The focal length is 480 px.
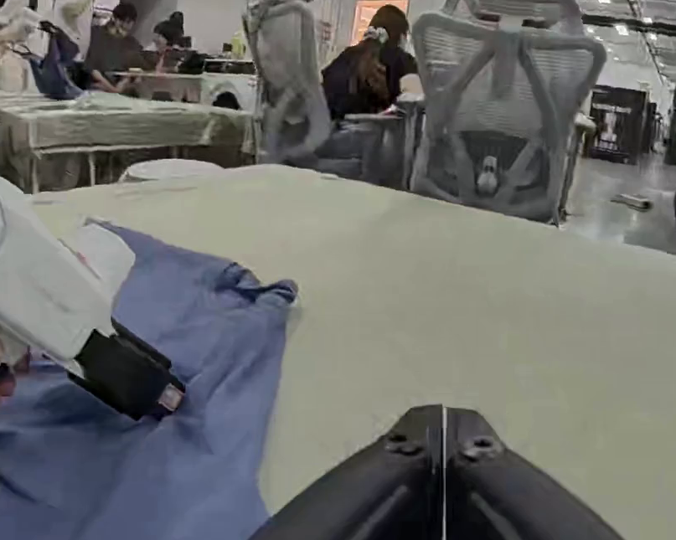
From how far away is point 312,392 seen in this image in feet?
1.295

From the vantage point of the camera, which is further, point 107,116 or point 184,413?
point 107,116

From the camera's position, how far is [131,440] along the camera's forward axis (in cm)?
31.9

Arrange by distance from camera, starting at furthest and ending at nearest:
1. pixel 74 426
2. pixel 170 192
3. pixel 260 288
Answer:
pixel 170 192 > pixel 260 288 > pixel 74 426

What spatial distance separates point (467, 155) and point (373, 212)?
0.530 m

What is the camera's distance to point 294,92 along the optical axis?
167.2cm

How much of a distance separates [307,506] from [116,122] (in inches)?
79.64

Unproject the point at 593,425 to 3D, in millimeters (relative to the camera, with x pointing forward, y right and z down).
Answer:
(344, 202, 136)

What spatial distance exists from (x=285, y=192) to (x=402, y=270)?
506 mm

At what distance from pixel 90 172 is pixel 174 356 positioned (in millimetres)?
1687

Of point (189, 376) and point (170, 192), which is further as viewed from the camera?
point (170, 192)

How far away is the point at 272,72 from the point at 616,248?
1369 millimetres

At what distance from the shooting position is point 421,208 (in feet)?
3.402

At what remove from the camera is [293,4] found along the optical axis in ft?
4.809

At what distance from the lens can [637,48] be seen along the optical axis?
18.599ft

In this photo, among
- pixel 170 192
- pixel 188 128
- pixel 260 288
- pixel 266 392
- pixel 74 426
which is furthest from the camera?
pixel 188 128

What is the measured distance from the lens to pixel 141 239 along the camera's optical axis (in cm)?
67.4

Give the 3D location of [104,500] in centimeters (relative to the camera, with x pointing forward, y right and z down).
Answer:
(26.3, -15.2, 14.5)

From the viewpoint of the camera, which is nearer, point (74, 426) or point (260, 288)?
point (74, 426)

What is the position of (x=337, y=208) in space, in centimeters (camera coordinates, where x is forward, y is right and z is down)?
(97.0, -0.3, -12.3)

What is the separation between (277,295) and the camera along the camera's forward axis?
1.755 ft

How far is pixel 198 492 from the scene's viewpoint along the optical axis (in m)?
0.282

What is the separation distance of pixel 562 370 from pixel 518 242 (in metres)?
0.448
